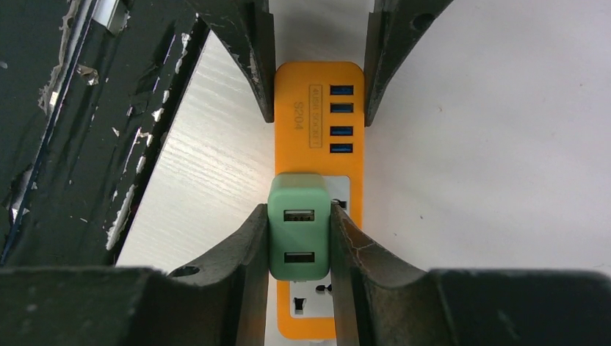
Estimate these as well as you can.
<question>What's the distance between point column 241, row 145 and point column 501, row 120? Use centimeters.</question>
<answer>16.8cm</answer>
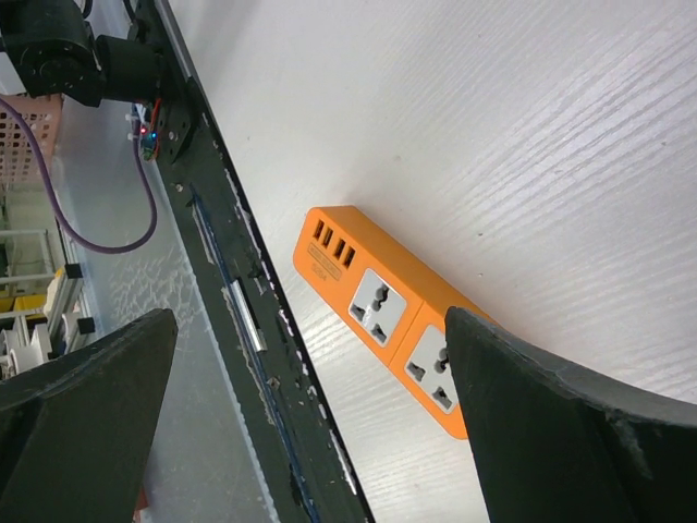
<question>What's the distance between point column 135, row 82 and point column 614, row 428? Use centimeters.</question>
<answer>50.9cm</answer>
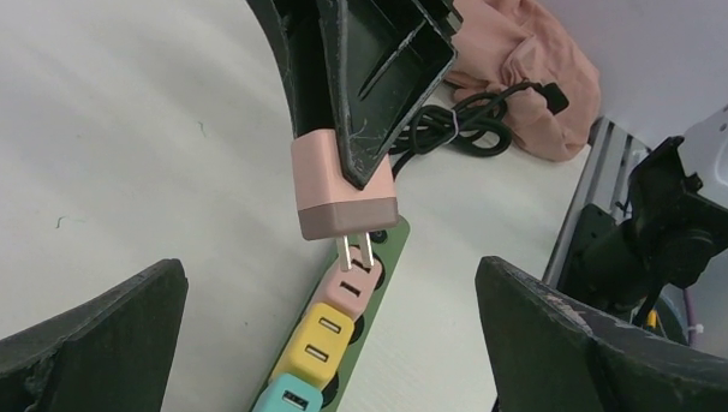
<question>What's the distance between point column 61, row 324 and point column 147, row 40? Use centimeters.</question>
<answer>41.9cm</answer>
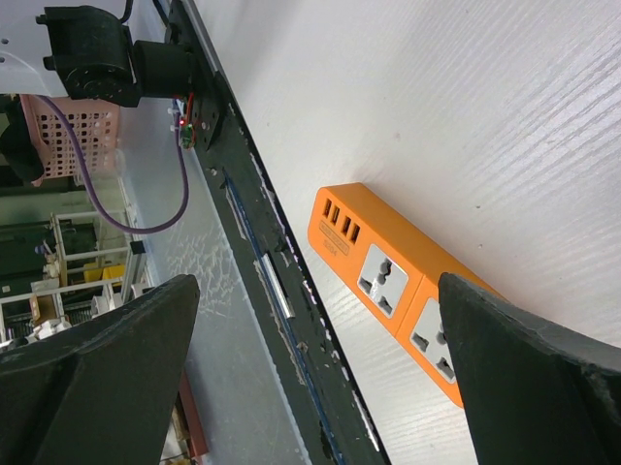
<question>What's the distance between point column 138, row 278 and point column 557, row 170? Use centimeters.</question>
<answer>88.4cm</answer>
